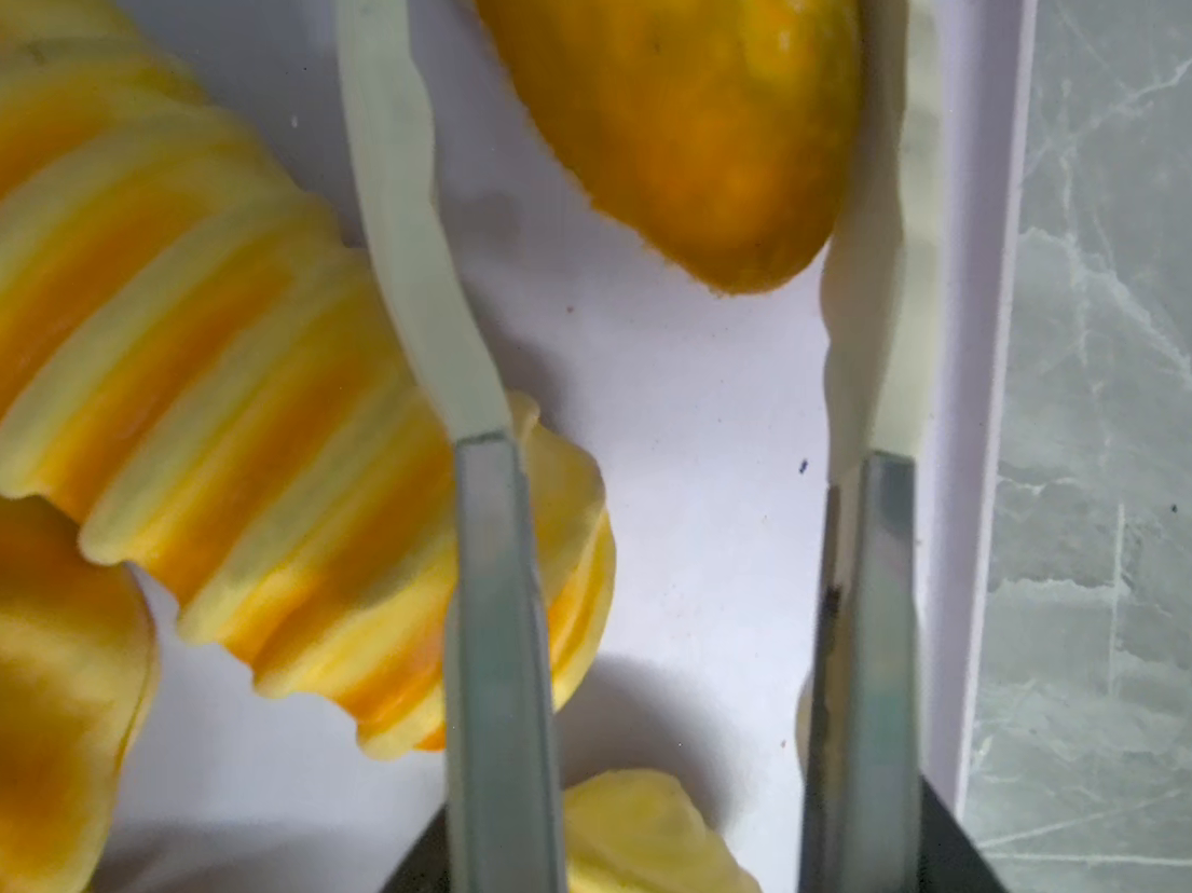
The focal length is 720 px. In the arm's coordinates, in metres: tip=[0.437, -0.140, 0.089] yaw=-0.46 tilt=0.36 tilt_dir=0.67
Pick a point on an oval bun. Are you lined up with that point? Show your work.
Oval bun: at (654, 24)
Where the gripper would land: (640, 580)
Error right in the picture ≈ -0.001 m
Error up in the picture ≈ 0.093 m
Picture right, in the arm's axes = (cos(yaw), sin(yaw)) = (cos(-0.46), sin(-0.46)) = (0.896, -0.444)
Picture up, in the arm's axes = (-sin(yaw), cos(yaw)) = (0.444, 0.896)
Move = error right * picture right + error up * picture up = -0.001 * (0.896, -0.444) + 0.093 * (0.444, 0.896) = (0.040, 0.084) m
Goal = tip + move = (0.437, -0.140) + (0.040, 0.084) = (0.477, -0.056) m
Distance to move = sqrt(0.040^2 + 0.084^2) = 0.093 m
Lined up (within 0.02 m)? 0.093 >= 0.02, so no
